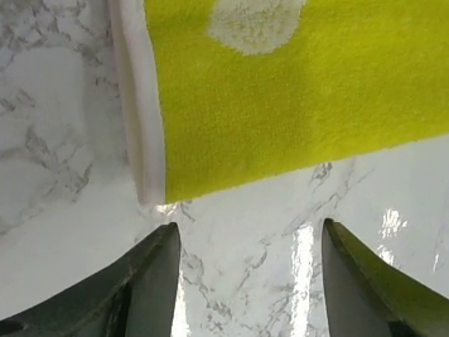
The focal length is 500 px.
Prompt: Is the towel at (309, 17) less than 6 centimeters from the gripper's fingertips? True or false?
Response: False

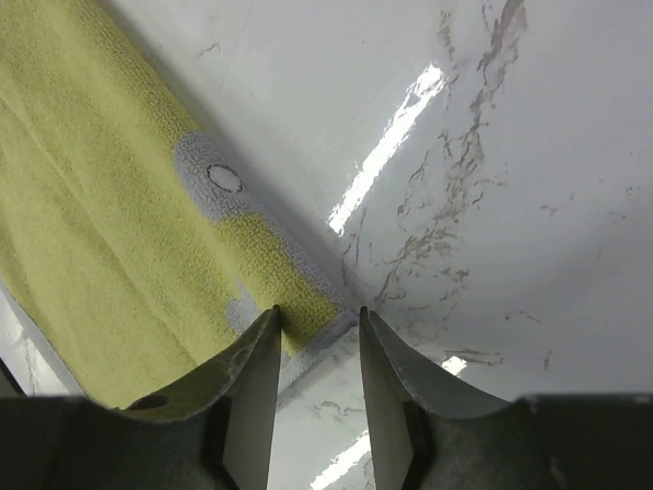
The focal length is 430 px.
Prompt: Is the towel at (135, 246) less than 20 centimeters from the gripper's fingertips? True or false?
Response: True

